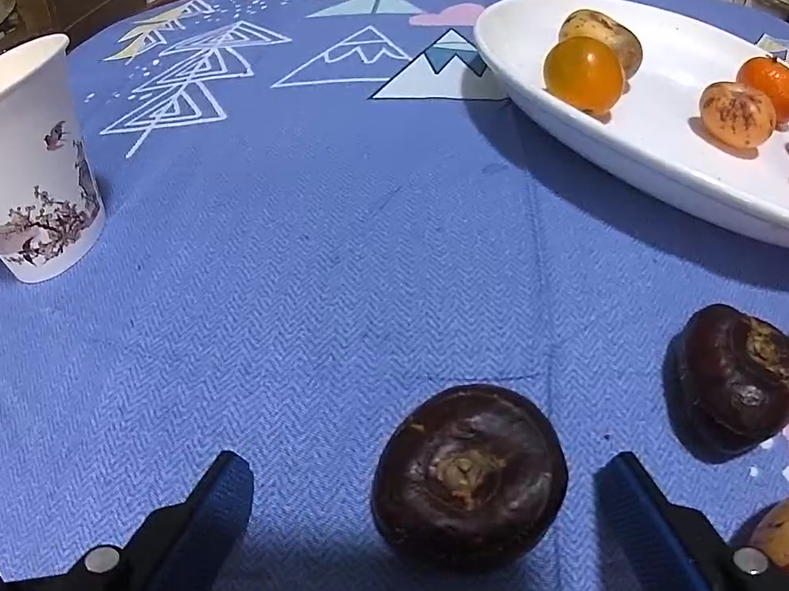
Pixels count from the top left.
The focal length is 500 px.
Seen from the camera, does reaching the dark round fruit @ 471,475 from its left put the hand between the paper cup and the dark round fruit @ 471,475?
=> Yes
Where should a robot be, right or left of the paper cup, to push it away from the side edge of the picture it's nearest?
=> Left
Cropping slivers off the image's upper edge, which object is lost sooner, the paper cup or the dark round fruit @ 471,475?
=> The paper cup
